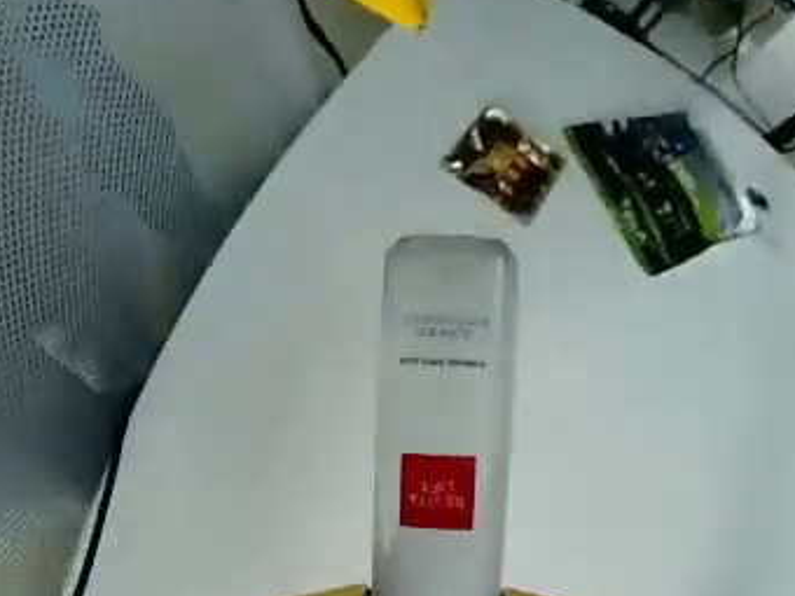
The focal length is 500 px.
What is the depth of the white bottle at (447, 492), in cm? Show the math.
Real size ~ 2.6 cm
Edges: (377, 489), (505, 496)
Size in the image = sqrt((505 - 377)**2 + (496 - 489)**2) = 128 px
Distance = focal length * real size / size in the image = 500 * 2.6 / 128 = 10.2 cm
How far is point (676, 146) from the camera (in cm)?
32.2
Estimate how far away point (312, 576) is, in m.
0.208
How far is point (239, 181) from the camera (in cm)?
24.6
